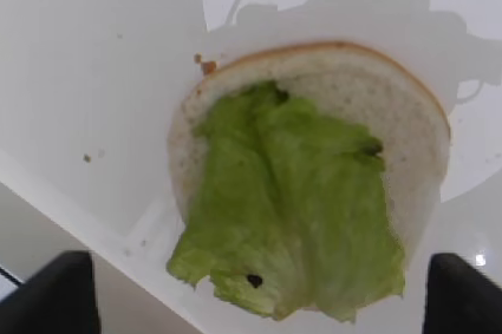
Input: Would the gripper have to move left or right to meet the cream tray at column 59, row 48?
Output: left
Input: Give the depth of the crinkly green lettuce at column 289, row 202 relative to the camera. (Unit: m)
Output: 0.166
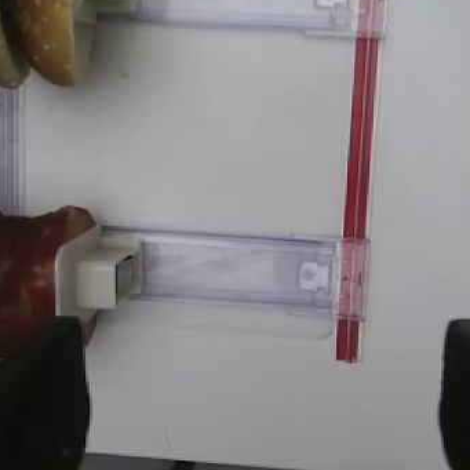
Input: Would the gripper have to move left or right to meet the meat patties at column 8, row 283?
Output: left
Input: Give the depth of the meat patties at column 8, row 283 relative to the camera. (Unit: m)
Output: 0.265
